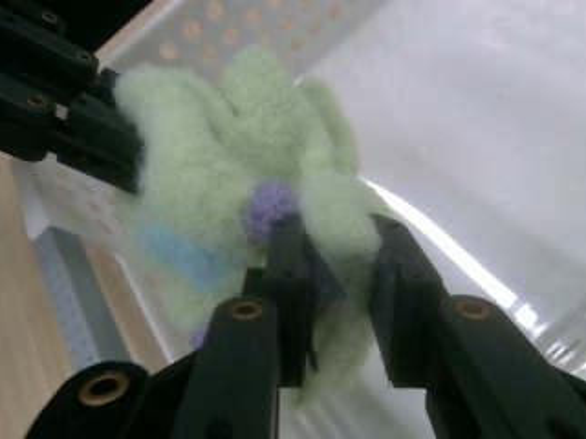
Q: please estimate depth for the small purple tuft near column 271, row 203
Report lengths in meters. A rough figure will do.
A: 0.10 m
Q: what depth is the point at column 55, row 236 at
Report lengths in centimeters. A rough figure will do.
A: 15 cm
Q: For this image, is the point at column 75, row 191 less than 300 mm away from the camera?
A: yep
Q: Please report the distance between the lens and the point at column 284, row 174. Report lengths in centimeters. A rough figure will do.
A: 11 cm
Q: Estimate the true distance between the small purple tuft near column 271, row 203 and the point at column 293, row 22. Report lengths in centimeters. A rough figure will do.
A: 17 cm
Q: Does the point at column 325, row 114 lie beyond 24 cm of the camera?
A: nope
